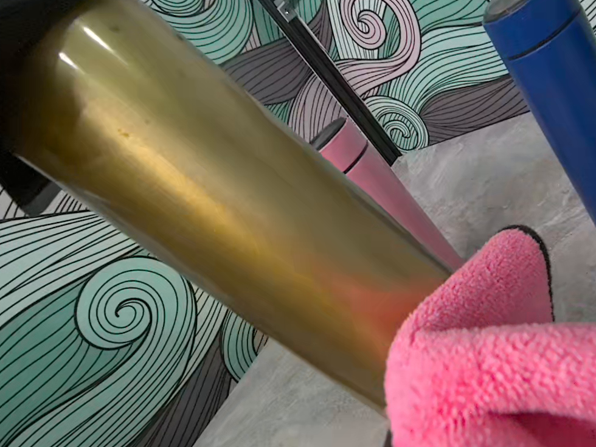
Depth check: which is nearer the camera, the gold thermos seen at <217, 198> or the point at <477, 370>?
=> The point at <477, 370>.
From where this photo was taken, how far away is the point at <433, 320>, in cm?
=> 7.8 centimeters.
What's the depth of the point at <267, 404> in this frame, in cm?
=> 60.7 centimeters.
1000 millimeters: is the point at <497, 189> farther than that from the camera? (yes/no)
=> No.
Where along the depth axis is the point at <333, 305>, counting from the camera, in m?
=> 0.138 meters.
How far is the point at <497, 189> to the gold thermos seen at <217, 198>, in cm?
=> 48.6 centimeters.
